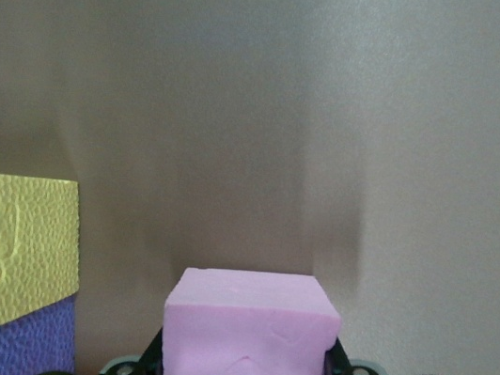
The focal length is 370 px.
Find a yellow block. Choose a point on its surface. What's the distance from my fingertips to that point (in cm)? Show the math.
Where the fingertips would meet: at (249, 350), depth: about 16.4 cm
Yellow block: at (23, 218), depth: about 15.1 cm
Forward = object depth - fingertip depth = 15.1 - 16.4 = -1.3 cm
Right of the fingertips: about -9.4 cm
Down from the fingertips: about -6.0 cm
Distance = sqrt(forward^2 + right^2 + down^2) = sqrt((-1.3)^2 + (-9.4)^2 + (-6.0)^2) = 11.2 cm
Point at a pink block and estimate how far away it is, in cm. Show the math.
Pixel: (249, 335)
Edges: (163, 350), (323, 359)
Apparent size = sqrt((323 - 163)^2 + (359 - 350)^2) = 160 px
Physical size: about 5.5 cm
Depth = focal length * physical size / apparent size = 370 * 5.5 / 160 = 12.7 cm
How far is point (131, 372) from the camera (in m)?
0.113
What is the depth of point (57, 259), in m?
0.173
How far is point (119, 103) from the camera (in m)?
0.185
